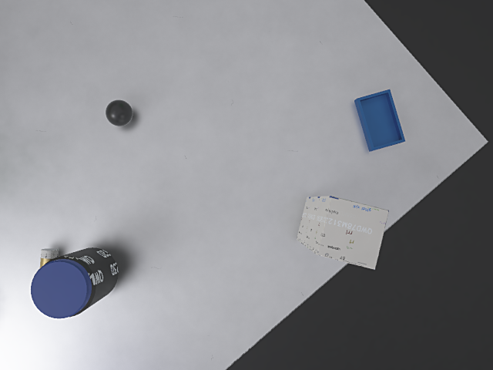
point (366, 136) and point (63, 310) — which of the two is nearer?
point (63, 310)

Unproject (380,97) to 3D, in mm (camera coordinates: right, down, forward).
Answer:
(226, -147, 717)

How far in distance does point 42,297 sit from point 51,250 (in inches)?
5.08

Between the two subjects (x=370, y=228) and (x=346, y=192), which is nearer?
(x=370, y=228)

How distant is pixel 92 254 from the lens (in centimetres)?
64.7

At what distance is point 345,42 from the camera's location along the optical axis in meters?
0.723

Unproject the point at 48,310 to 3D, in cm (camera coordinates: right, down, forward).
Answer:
(-26.8, 16.9, 57.6)

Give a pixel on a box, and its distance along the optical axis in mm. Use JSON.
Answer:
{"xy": [343, 230], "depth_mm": 508}

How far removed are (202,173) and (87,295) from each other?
0.849 feet

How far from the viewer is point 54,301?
576 millimetres

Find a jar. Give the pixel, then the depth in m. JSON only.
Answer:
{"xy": [73, 282], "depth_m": 0.577}

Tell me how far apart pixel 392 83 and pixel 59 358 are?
2.357 feet

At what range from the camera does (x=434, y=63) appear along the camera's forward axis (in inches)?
58.71

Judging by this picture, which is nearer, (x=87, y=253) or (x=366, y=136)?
(x=87, y=253)

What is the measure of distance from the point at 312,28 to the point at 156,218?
1.362 feet

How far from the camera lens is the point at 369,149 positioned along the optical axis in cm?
71.3

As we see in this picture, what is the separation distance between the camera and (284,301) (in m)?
0.707

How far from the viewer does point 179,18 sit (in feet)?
2.374

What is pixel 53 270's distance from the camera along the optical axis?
57.8cm
